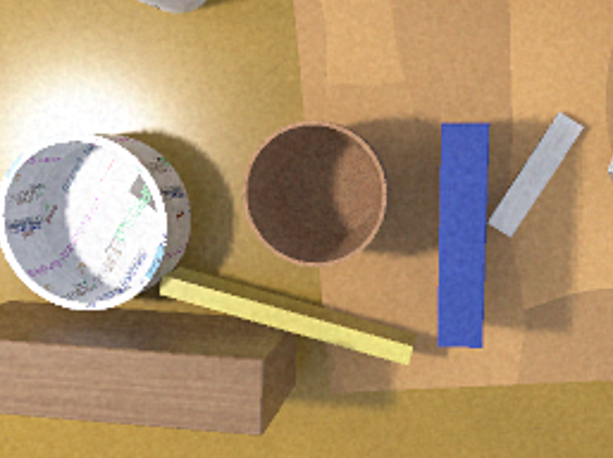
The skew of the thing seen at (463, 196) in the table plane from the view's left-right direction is 90 deg.
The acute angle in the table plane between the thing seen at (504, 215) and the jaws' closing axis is 58 deg.
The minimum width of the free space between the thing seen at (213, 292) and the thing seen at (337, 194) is 3.1 cm.
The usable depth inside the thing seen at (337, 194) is 4.8 cm.
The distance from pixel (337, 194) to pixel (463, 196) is 8.2 cm.
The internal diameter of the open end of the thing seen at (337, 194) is 6.2 cm.
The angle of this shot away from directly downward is 13 deg.
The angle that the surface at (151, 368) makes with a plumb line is 90 deg.
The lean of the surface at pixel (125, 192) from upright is 90 deg.
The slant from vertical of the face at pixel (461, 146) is 90 deg.
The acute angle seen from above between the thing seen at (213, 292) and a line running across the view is 14 deg.
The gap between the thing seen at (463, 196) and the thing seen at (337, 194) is 2.4 cm.
